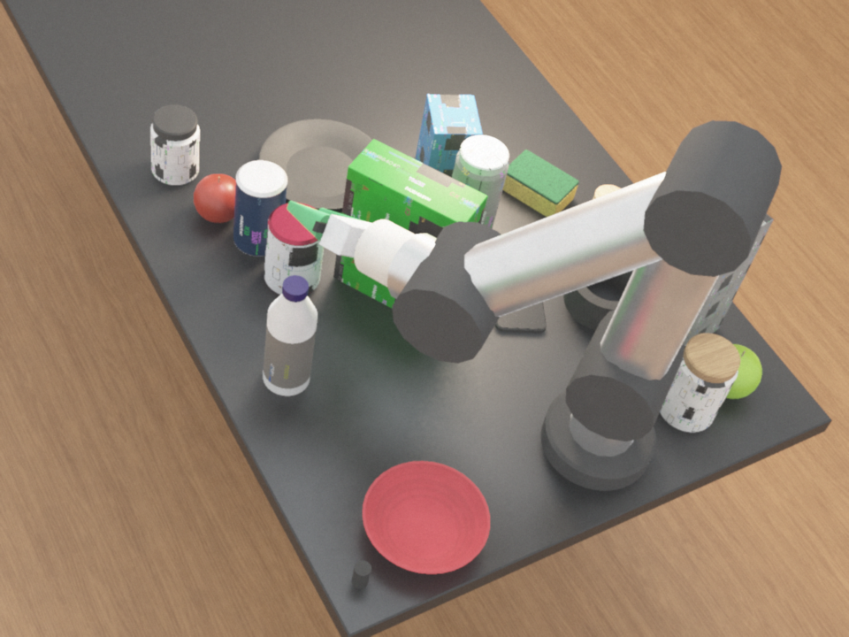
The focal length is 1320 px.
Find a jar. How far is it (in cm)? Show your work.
Pixel: (701, 382)
Opposite edges: (684, 430), (720, 336)
Span in the image = √((720 − 684)² + (430 − 336)²) = 101 px
Actual span ≈ 13.2 cm
Distance from the camera = focal length × actual span / span in the image = 1320 × 13.2 / 101 = 172.5 cm
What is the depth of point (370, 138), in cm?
194.5
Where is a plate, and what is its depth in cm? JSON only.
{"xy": [315, 159], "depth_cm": 189.5}
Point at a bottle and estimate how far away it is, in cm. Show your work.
Pixel: (290, 339)
Opposite edges: (266, 333), (314, 337)
Span in the image = √((314 − 266)² + (337 − 333)²) = 48 px
Actual span ≈ 5.6 cm
Distance from the camera = focal length × actual span / span in the image = 1320 × 5.6 / 48 = 154.0 cm
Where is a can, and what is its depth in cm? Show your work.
Pixel: (291, 250)
Opposite edges: (266, 247), (323, 251)
Span in the image = √((323 − 266)² + (251 − 247)²) = 57 px
Actual span ≈ 7.3 cm
Distance from the camera = focal length × actual span / span in the image = 1320 × 7.3 / 57 = 169.1 cm
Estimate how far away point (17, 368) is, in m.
2.360
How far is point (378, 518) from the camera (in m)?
1.529
